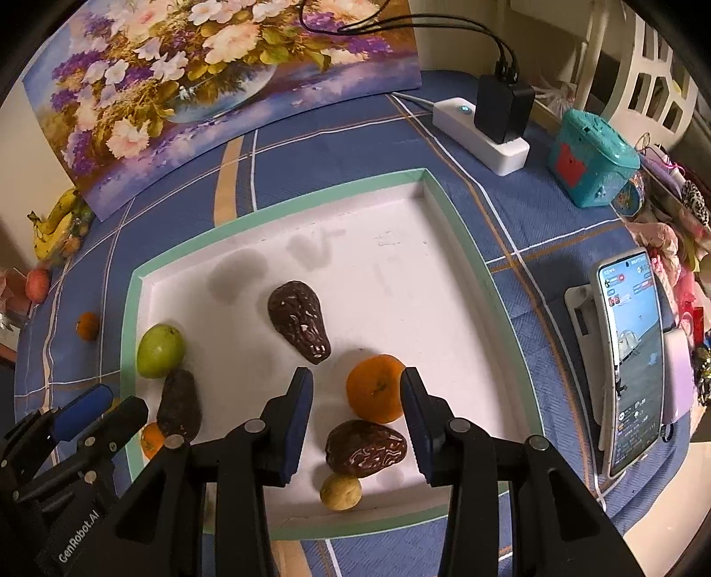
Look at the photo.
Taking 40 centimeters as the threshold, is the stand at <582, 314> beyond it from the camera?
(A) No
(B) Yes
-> (A) No
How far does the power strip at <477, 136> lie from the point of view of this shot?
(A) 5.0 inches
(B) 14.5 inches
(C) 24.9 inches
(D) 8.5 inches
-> (D) 8.5 inches
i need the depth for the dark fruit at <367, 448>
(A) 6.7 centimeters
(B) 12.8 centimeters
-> (B) 12.8 centimeters
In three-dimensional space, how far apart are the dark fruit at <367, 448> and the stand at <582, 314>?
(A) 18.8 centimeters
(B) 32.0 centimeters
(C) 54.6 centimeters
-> (A) 18.8 centimeters
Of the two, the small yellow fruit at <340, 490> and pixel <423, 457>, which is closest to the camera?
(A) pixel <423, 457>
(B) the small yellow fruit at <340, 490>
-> (A) pixel <423, 457>
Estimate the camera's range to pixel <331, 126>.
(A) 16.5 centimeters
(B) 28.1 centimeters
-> (B) 28.1 centimeters
